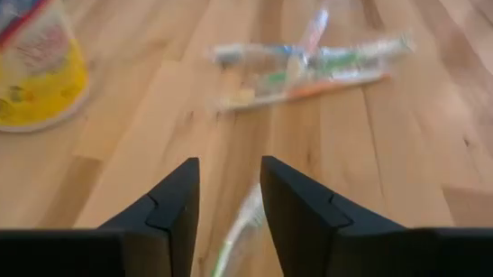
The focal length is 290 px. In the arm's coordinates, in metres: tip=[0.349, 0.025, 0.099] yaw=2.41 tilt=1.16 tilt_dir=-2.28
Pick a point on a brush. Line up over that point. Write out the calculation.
Brush: pixel (237, 234)
Where the gripper would land: (230, 272)
Gap right in the image ≈ 0.006 m
Gap up in the image ≈ 0.026 m
Image right, in the arm's axes = (cos(yaw), sin(yaw)) = (cos(2.41), sin(2.41)) = (-0.744, 0.668)
Image up, in the arm's axes = (-sin(yaw), cos(yaw)) = (-0.668, -0.744)
Move = gap right × image right + gap up × image up = 0.006 × (-0.744, 0.668) + 0.026 × (-0.668, -0.744) = (-0.022, -0.015) m
Goal = tip + move = (0.349, 0.025) + (-0.022, -0.015) = (0.327, 0.010) m
Length of the move = √((-0.022)² + (-0.015)²) = 0.027 m
Already lined up (within 0.02 m)? 0.027 ≥ 0.02, so no
